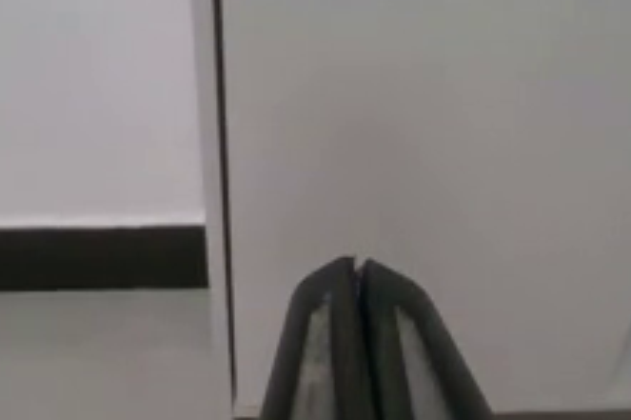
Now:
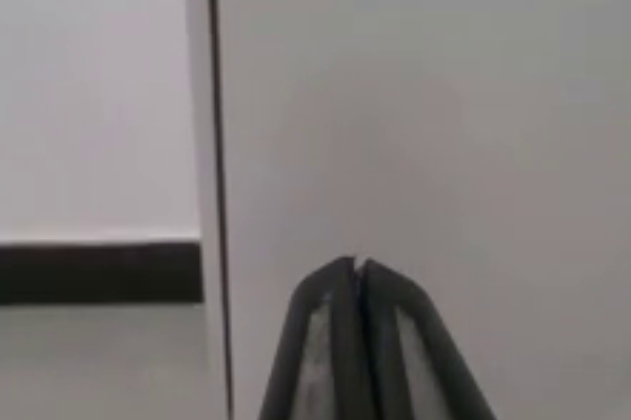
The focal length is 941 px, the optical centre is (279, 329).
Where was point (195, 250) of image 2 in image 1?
[200, 235]
